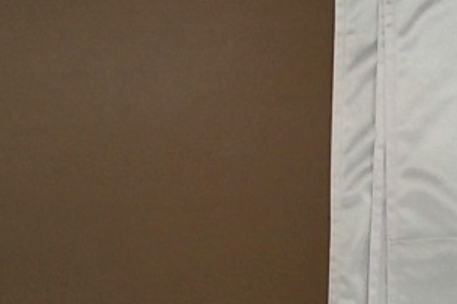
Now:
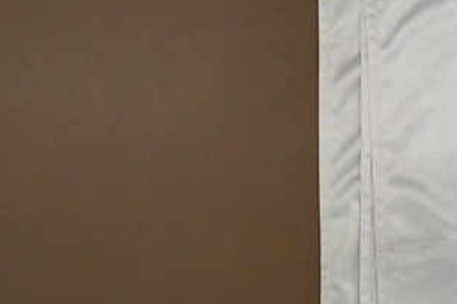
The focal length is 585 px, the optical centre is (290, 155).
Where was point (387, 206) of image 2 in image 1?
[399, 199]
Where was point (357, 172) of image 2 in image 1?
[369, 163]
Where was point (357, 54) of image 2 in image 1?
[373, 42]
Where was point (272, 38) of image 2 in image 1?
[287, 23]
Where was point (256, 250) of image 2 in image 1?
[264, 239]
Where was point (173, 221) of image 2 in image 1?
[182, 207]
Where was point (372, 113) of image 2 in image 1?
[387, 103]
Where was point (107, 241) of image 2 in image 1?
[115, 224]
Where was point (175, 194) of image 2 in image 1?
[184, 180]
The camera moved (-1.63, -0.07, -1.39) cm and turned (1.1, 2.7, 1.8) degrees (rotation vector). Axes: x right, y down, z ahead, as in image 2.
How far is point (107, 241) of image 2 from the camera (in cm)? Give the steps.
Same point in image 1: (115, 224)
Lens distortion: small
Without the rotation = (115, 224) rotated by (-1.1, -2.7, -1.8) degrees = (87, 243)
Shift in x = 87 - 107 = -20 px
Pixels from centre = 87 - 290 = -203 px
Depth = (focal length * move right - pixels from centre * move ahead) / shift = (585 * (-1.63) - (-203) * (-1.39)) / (-20) = (-953.55 - 282.17) / (-20) = -1235.72 / (-20) = 61.8 cm
